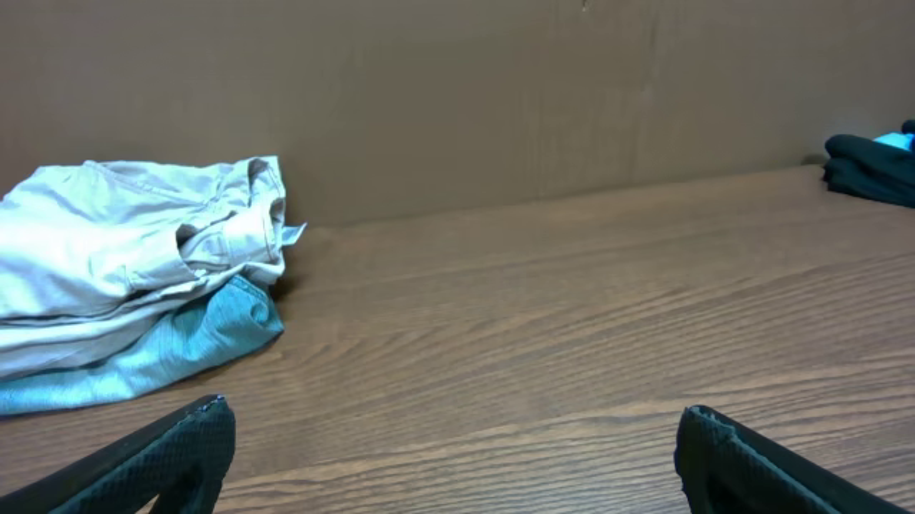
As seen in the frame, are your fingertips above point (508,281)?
No

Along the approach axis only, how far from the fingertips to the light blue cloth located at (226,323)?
About 23 centimeters

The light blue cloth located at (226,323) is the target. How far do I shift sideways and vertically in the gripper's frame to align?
Left 18 centimeters, down 13 centimeters

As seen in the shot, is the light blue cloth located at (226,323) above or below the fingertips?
Above

